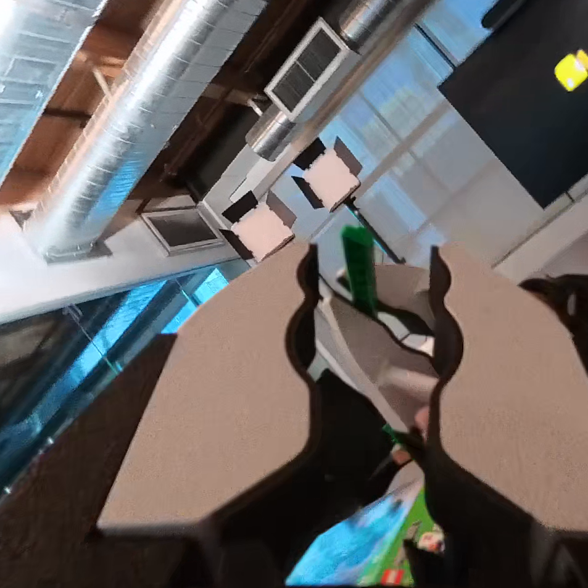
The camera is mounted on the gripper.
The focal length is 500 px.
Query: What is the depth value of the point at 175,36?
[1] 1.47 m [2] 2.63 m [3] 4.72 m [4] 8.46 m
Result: 2
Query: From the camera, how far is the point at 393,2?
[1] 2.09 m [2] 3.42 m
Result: 2
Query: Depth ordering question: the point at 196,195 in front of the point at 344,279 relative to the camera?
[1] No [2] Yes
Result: 1
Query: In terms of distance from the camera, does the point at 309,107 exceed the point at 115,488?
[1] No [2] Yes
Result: 2
